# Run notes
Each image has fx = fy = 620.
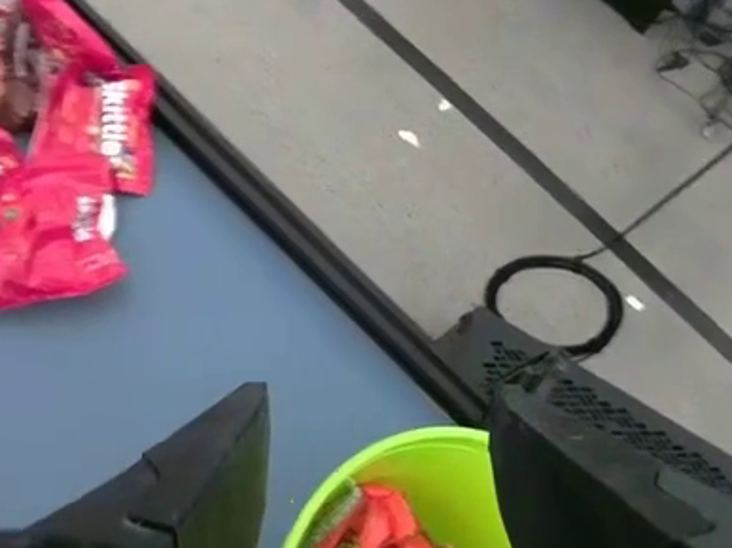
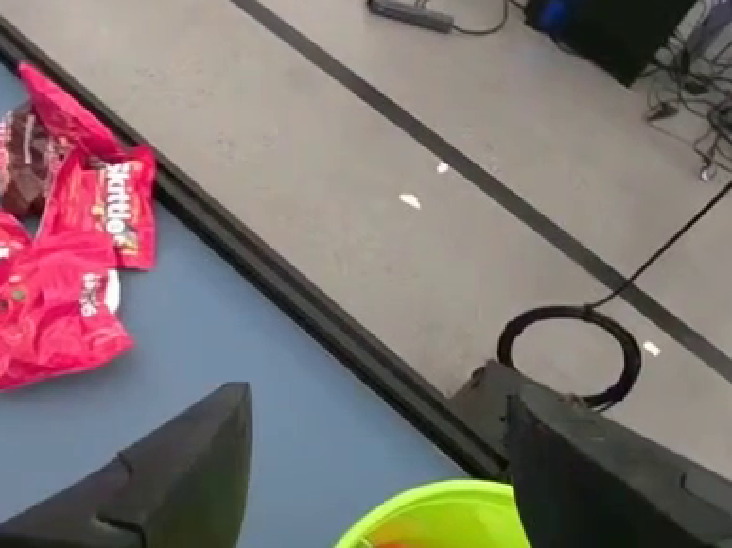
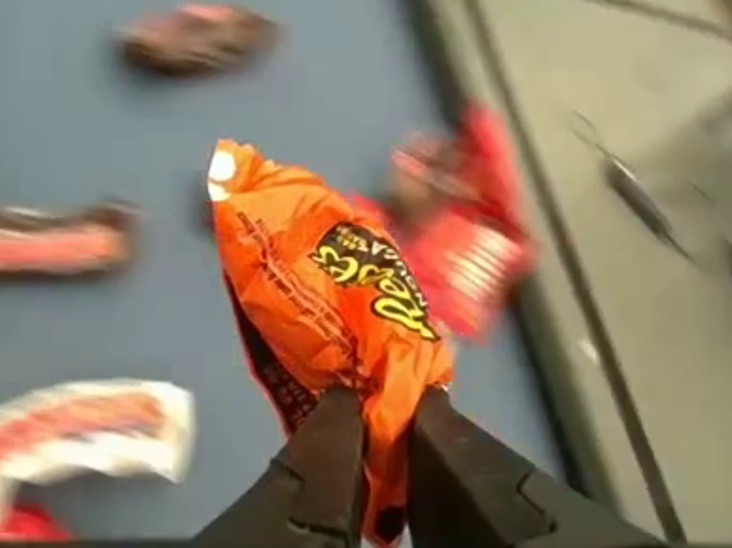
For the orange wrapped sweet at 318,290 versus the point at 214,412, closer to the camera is the orange wrapped sweet at 318,290.
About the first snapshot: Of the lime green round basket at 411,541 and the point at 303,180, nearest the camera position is the lime green round basket at 411,541.
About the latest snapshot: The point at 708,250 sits 7ft from the camera.
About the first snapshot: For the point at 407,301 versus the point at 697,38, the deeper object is the point at 697,38.
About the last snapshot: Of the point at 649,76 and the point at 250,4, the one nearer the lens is the point at 250,4.
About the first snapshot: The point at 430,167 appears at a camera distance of 5ft.
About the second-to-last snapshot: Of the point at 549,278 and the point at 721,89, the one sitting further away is the point at 721,89.
